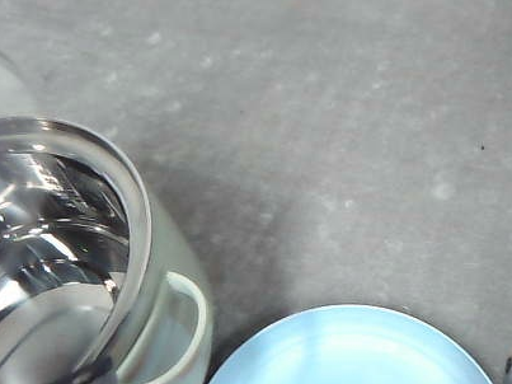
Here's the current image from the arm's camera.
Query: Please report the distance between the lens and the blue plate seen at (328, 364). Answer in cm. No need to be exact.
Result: 39 centimeters.
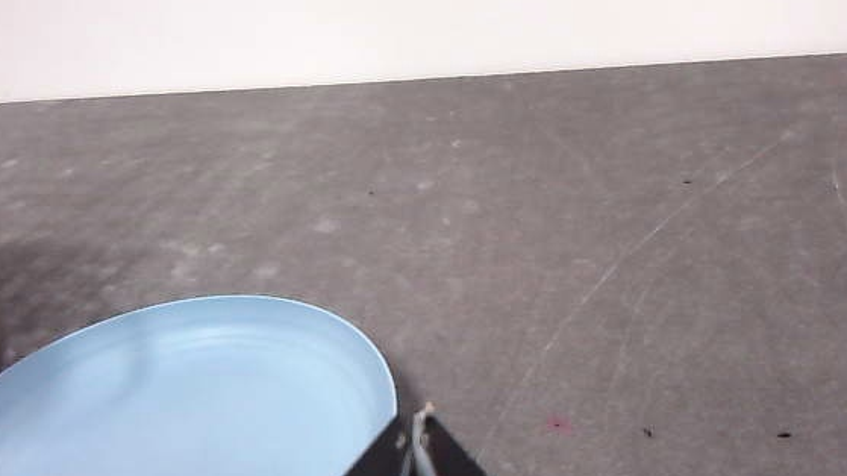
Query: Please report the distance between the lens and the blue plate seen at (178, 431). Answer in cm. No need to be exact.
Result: 31 centimeters.
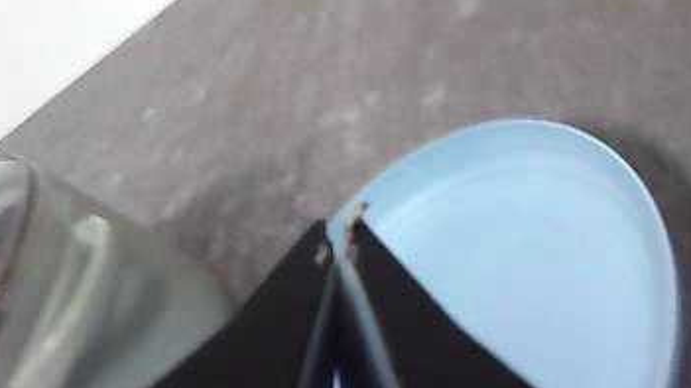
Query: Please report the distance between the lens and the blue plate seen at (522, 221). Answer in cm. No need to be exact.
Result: 35 centimeters.
